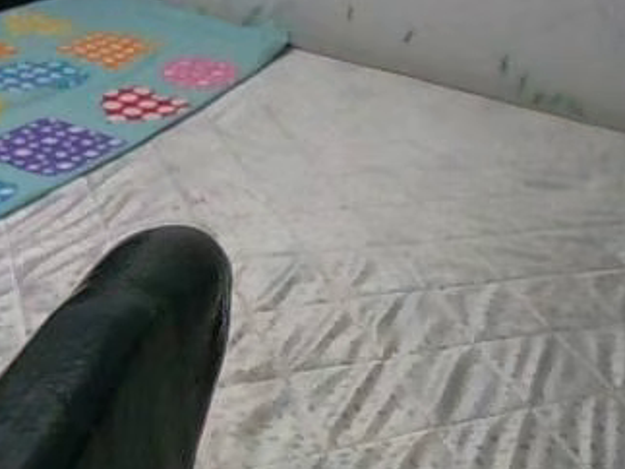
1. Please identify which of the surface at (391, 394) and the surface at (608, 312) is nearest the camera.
surface at (391, 394)
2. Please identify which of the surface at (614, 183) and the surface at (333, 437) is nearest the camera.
surface at (333, 437)
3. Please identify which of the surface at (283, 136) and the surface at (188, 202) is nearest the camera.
surface at (188, 202)
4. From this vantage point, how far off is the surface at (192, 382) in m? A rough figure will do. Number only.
0.09
